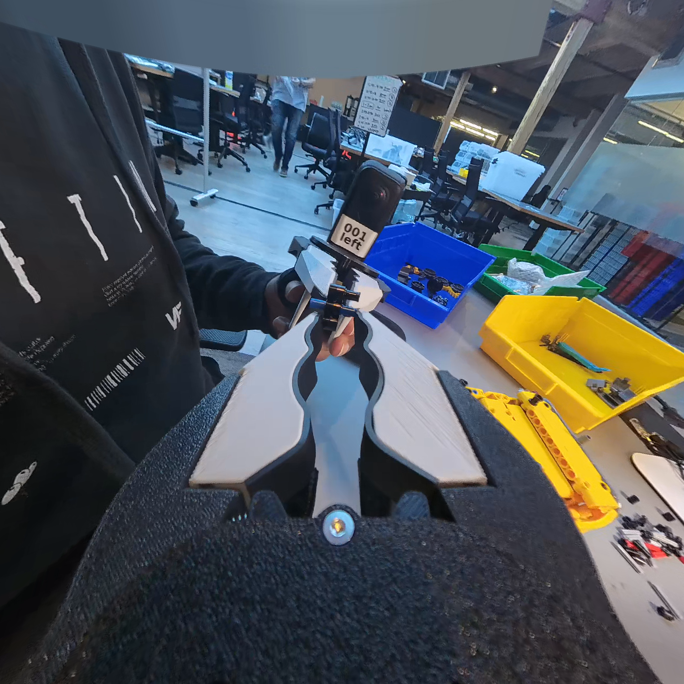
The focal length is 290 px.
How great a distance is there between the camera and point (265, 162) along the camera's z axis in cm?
481.4

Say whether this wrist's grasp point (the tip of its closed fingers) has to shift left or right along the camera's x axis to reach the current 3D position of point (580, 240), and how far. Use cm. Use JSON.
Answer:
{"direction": "right", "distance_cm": 414.5}

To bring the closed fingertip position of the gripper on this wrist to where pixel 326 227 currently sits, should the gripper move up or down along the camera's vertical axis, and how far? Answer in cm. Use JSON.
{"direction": "up", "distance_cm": 126.0}

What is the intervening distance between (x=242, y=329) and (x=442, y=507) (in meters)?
0.345

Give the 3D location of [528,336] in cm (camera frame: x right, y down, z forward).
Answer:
(38.0, -1.2, 58.5)

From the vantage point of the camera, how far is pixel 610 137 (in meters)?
4.690

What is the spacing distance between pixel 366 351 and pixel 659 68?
22.451 ft

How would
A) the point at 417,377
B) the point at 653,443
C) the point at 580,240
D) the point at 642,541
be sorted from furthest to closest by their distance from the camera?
the point at 580,240 > the point at 653,443 > the point at 642,541 > the point at 417,377

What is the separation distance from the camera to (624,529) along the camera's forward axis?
29.6 centimetres

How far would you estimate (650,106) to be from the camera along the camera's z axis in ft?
13.592

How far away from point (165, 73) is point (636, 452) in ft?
12.622

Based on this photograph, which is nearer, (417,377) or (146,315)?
(417,377)

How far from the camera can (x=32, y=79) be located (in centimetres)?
12.7

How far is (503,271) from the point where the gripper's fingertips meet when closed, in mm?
864

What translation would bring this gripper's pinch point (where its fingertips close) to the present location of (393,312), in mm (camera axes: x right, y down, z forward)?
(95, -41, 383)

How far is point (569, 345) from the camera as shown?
59.4cm

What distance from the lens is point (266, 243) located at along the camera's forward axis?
2.387 meters

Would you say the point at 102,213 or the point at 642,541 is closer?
the point at 102,213

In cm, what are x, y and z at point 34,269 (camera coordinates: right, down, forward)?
(-13.4, -3.1, 12.5)

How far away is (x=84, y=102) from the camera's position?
6.11 inches

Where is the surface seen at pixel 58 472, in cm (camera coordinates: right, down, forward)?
(-13.4, 6.2, 13.5)

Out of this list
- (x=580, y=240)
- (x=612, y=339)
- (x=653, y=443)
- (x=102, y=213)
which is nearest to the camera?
(x=102, y=213)

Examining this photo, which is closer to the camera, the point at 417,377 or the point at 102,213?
the point at 417,377

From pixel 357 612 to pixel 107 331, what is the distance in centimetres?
19.2

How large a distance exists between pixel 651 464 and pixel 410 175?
85.17 inches

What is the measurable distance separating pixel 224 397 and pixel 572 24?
6.753 m

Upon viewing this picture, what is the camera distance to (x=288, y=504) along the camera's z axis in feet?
0.749
